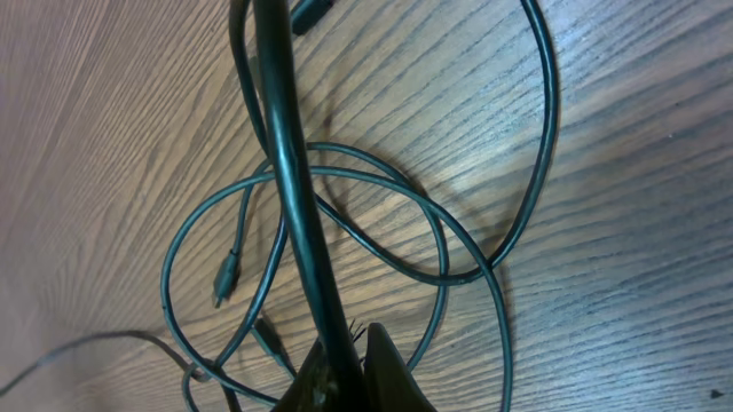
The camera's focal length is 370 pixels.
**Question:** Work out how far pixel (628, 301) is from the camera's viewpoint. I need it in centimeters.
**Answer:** 14.4 centimeters

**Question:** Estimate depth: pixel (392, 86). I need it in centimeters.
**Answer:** 17.0 centimeters

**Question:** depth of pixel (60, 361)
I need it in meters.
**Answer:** 0.490 meters

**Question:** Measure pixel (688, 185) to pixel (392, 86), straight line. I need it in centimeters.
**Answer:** 11.8 centimeters

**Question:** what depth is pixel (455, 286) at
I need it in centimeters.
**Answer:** 17.9 centimeters

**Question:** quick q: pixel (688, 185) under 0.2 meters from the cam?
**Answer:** yes

